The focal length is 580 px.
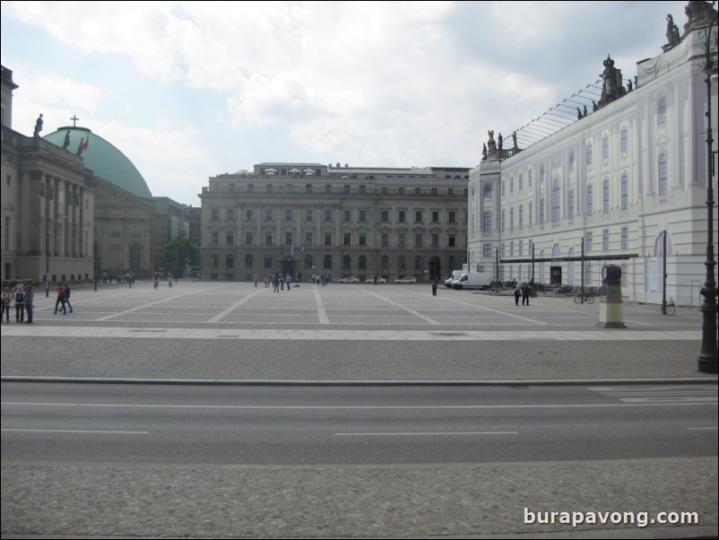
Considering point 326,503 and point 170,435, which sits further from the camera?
point 170,435

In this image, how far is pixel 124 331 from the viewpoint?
24.9 meters

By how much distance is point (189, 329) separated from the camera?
27078 mm

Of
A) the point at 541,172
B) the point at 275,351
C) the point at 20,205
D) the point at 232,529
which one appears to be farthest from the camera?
the point at 541,172

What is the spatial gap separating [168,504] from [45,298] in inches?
1089

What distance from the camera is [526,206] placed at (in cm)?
7869

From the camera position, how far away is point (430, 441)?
10703mm

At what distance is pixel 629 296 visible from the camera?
5222 centimetres

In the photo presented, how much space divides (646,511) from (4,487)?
21.2ft

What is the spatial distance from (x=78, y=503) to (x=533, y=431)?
27.4ft

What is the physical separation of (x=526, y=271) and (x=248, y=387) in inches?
2621

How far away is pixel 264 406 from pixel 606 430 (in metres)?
7.58

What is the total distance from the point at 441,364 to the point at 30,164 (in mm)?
14210

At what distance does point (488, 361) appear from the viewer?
804 inches

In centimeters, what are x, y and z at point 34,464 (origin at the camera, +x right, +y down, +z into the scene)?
(-405, 242, 728)

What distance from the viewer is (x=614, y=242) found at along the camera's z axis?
183 feet

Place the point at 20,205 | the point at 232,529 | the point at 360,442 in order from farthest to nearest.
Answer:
1. the point at 360,442
2. the point at 20,205
3. the point at 232,529

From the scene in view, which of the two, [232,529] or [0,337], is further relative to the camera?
[0,337]

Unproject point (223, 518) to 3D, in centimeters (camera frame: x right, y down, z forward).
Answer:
(-146, 267, 630)

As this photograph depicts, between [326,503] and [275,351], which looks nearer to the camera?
[326,503]

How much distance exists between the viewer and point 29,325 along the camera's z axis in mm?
10539

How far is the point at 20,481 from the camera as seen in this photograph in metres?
6.04

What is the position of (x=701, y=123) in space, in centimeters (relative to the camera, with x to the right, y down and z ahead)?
(2473, -1060, 4228)
